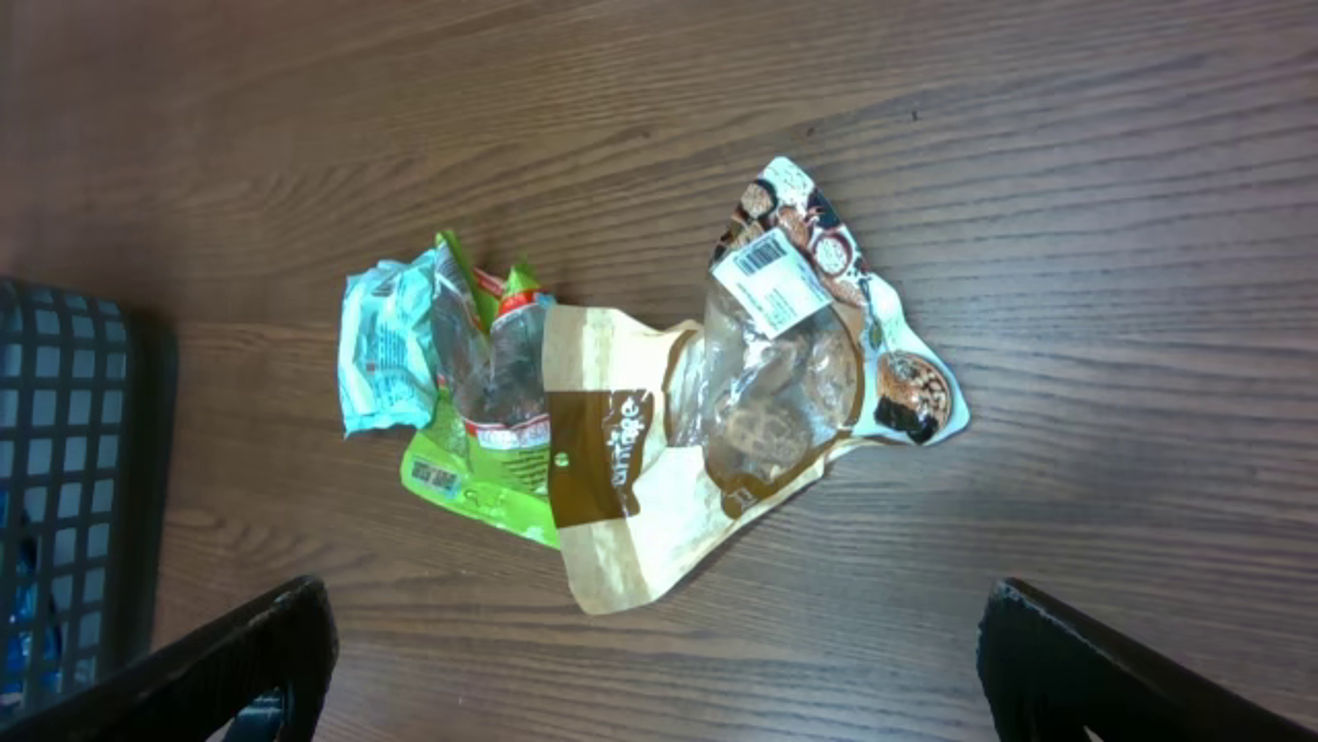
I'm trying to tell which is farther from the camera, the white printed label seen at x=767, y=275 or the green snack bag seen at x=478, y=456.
the green snack bag
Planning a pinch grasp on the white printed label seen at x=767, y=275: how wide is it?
0.037 m
